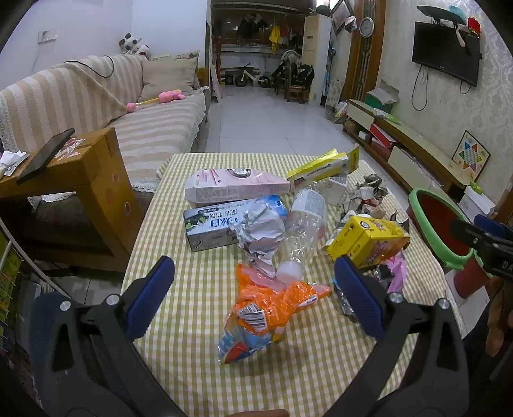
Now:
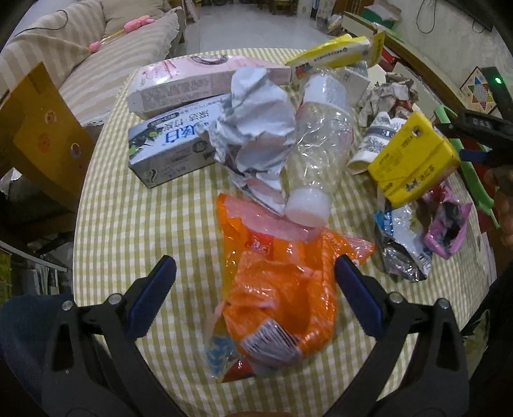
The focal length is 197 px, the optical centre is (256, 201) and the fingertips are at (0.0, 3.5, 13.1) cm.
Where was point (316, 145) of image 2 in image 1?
[299, 237]
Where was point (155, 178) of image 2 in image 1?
[199, 246]
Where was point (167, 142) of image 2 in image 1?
[212, 226]
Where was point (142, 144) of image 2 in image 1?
[195, 224]
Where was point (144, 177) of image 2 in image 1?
[192, 244]
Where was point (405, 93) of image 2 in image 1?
[370, 194]
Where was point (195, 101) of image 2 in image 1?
[228, 202]
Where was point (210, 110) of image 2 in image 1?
[238, 210]
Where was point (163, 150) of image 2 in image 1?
[209, 231]
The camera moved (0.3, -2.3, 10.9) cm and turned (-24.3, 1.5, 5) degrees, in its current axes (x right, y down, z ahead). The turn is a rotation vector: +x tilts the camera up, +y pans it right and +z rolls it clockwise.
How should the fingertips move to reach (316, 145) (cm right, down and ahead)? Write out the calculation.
In image 1: (299, 237)
Lens distortion: too large to triangulate
Depth ≈ 13.8 cm
Right of the camera ≈ 4.5 cm
Down from the camera ≈ -4.1 cm
Offset = (right, down, depth) - fingertips = (4.5, -4.1, 13.8) - (0.0, 3.5, 13.1) = (4.5, -7.6, 0.7) cm
Would the fingertips close on that exact spot? no
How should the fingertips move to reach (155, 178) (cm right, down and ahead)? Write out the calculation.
In image 1: (199, 246)
Lens distortion: too large to triangulate
Depth ≈ 15.8 cm
Right of the camera ≈ -9.0 cm
Down from the camera ≈ -2.0 cm
Offset = (right, down, depth) - fingertips = (-9.0, -2.0, 15.8) - (0.0, 3.5, 13.1) = (-9.0, -5.5, 2.7) cm
Would the fingertips close on that exact spot? no
